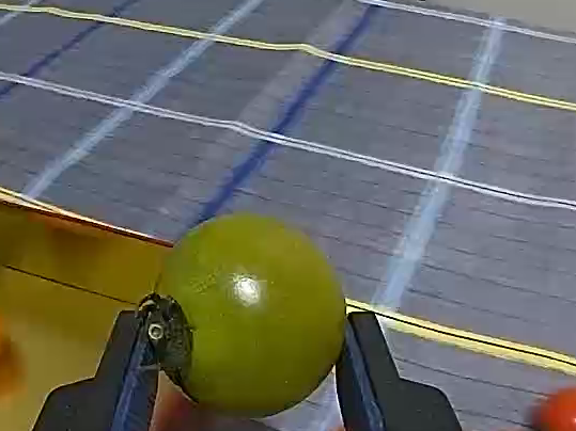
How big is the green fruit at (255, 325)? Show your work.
Physical size ≈ 3.6 cm
Endpoints: (234, 215), (273, 412)
Size in the image = √((273 − 234)² + (412 − 215)²) = 201 px
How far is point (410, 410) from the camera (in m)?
0.090
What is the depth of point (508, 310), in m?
0.283
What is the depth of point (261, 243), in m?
0.112
